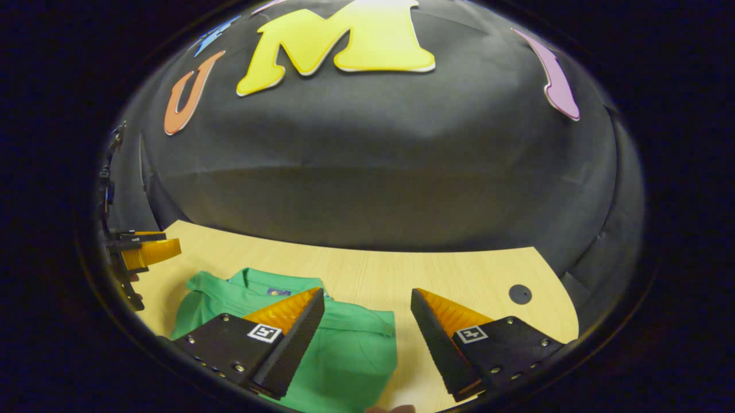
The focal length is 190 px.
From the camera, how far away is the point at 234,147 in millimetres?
265

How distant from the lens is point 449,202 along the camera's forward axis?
0.293 meters

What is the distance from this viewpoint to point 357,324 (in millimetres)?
204

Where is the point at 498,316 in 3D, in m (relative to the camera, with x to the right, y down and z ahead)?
(0.203, 0.186, 0.185)

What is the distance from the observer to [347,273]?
298 mm

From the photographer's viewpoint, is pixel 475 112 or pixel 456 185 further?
pixel 456 185

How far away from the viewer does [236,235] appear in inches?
14.84

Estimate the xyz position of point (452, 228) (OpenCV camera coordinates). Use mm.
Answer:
(161, 37, 325)

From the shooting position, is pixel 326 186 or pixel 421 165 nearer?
pixel 421 165

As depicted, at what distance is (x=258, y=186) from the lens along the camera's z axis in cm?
30.5

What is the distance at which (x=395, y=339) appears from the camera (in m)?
0.181

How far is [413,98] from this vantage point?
21.0 cm

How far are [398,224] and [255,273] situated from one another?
284 mm

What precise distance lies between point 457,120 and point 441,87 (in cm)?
6.4

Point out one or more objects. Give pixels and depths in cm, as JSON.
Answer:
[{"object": "shirt", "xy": [344, 350], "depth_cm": 16.3}]

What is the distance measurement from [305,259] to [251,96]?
1.222 ft

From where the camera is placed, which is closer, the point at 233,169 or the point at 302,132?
the point at 302,132

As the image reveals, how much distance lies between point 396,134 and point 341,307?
29.3 centimetres
